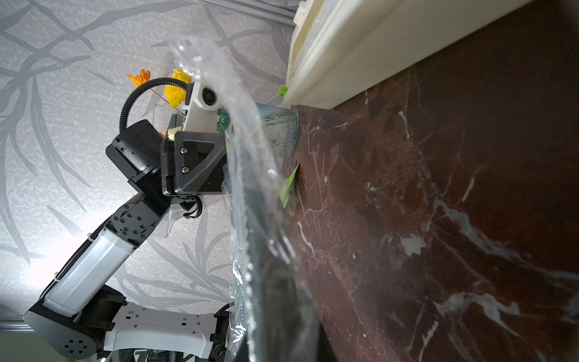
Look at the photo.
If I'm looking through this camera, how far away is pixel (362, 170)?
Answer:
22.0 centimetres
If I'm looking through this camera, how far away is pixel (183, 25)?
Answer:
59.2 centimetres
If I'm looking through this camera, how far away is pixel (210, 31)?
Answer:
60.5 centimetres
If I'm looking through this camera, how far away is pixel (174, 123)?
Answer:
53.9 centimetres
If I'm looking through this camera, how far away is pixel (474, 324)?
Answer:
10.6 centimetres
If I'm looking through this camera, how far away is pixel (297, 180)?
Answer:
46.8 centimetres
